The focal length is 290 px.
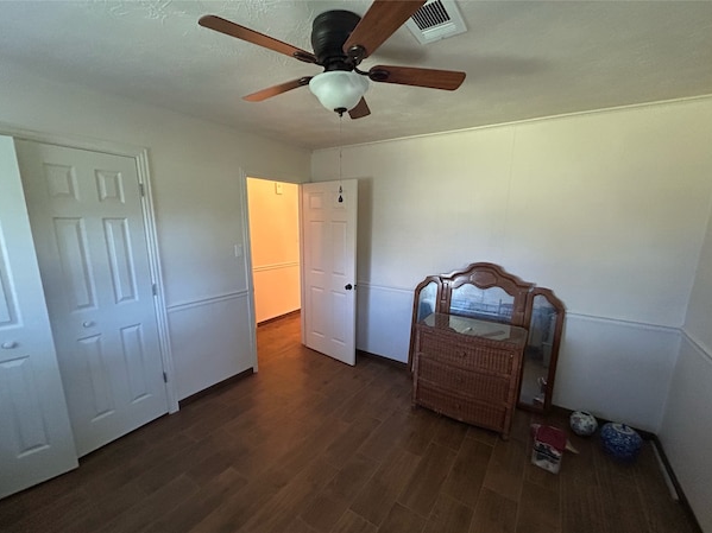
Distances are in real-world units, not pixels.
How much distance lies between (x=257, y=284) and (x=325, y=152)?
83.6 inches

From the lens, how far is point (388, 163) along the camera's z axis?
115 inches

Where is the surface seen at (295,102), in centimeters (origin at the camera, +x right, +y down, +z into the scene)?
(-40, -108, 190)

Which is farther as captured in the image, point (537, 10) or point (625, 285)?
point (625, 285)

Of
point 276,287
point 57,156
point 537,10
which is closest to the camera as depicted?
point 537,10

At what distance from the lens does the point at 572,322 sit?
2.29m

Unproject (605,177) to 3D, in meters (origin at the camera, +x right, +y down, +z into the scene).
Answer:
(1.76, -0.63, 2.07)

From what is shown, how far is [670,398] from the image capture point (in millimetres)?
1995

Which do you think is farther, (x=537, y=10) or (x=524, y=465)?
(x=524, y=465)

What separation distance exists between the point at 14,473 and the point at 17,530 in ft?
1.05

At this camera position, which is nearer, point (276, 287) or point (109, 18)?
point (109, 18)

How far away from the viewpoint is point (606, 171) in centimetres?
206

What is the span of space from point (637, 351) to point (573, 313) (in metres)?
0.45

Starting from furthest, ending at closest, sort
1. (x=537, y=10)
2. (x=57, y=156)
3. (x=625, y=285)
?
(x=625, y=285) → (x=57, y=156) → (x=537, y=10)

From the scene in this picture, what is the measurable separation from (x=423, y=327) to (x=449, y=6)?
1.95 meters

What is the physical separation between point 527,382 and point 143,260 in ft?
10.4

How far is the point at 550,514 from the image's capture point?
159 centimetres

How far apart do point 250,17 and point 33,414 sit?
2.39m

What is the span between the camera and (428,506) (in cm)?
163

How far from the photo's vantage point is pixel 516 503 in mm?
1650

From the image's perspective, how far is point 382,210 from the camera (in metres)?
3.02

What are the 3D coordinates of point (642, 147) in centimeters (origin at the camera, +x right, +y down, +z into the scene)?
(190, -79, 195)

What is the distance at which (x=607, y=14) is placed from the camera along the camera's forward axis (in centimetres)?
107
